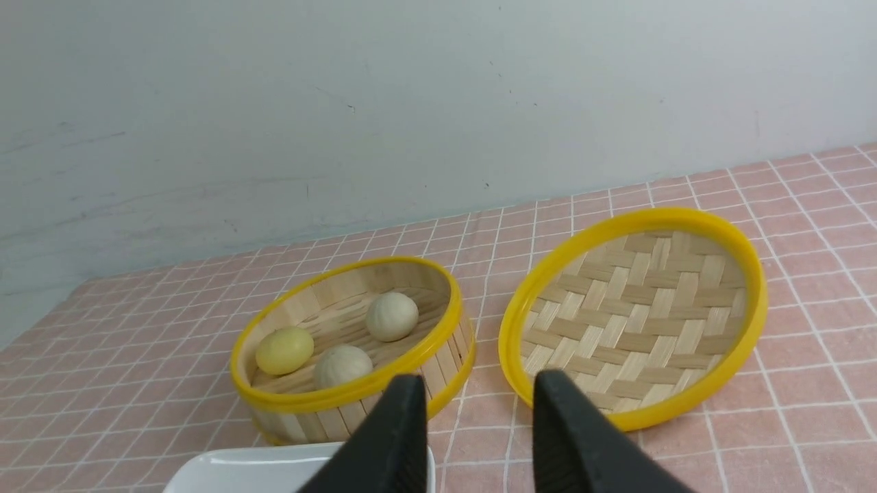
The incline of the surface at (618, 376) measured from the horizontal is 10 degrees.
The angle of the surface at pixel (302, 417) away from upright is 0 degrees.
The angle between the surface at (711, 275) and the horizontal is 30 degrees.
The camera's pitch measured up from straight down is 65 degrees.
